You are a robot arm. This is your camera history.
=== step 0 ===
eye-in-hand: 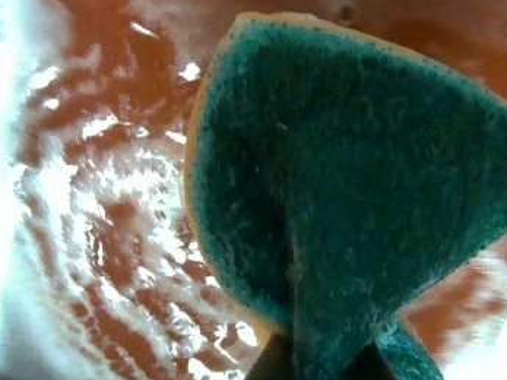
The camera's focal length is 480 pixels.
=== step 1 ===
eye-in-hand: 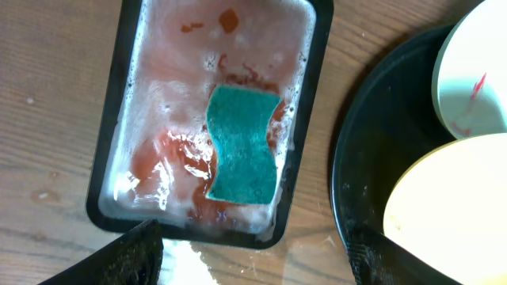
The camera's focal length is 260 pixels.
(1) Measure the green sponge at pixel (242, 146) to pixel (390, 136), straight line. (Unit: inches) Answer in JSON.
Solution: {"answer_in": 7.1}
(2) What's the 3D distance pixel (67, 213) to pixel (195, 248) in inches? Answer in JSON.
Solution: {"answer_in": 5.2}
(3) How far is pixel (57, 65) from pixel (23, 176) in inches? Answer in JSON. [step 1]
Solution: {"answer_in": 4.4}
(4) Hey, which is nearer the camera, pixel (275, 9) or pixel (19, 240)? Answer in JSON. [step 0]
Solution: {"answer": "pixel (275, 9)"}
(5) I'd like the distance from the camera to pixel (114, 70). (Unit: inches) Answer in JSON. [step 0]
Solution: {"answer_in": 4.9}
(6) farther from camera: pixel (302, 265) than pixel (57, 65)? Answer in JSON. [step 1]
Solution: {"answer": true}
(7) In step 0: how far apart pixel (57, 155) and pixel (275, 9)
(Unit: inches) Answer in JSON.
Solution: {"answer_in": 2.7}
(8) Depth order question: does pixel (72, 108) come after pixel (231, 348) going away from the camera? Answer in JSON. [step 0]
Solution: {"answer": false}
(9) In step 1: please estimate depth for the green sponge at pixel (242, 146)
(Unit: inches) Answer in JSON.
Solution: {"answer_in": 10.7}
